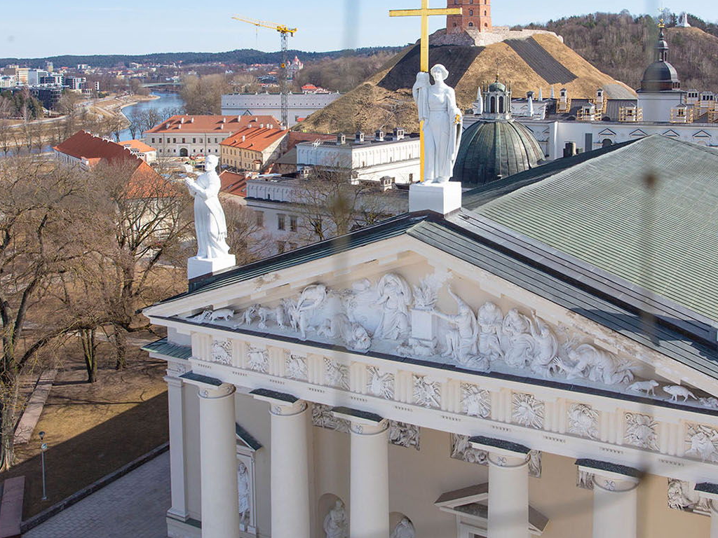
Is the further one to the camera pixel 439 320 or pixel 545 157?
pixel 545 157

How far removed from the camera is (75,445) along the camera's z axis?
3496 cm

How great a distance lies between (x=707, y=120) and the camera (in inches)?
2611

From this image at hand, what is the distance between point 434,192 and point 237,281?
4.61m

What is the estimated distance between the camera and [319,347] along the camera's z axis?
653 inches

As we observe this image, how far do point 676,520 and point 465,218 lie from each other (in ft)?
24.5

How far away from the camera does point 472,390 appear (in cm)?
1526

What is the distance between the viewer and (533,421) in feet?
48.3

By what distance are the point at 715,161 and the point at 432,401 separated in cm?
2313

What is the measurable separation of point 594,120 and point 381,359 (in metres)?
58.5

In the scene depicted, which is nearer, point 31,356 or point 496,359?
point 496,359

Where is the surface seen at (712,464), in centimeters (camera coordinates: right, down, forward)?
(568, 315, 1307)

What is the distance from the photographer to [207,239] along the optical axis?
20582 mm

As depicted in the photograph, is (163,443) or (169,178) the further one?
(169,178)

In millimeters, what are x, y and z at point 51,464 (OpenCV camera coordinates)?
(-12196, 7749, 33071)

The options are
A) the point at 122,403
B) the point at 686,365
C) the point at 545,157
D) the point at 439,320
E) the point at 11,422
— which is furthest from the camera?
the point at 545,157

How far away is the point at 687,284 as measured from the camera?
55.5 ft

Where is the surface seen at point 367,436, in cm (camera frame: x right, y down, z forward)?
(17, 340, 1671)

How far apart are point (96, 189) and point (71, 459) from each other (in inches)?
832

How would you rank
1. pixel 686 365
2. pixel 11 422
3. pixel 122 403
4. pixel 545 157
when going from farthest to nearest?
pixel 545 157, pixel 122 403, pixel 11 422, pixel 686 365

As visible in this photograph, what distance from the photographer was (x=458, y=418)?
50.7 feet

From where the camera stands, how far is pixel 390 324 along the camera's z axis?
15.8 meters

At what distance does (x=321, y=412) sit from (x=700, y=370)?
11358 millimetres
